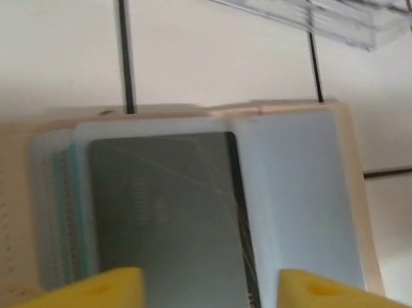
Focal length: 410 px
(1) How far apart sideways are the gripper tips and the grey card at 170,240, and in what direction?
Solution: Estimate: 1.2 cm to the left.
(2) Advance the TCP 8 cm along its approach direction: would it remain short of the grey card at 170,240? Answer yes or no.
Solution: no
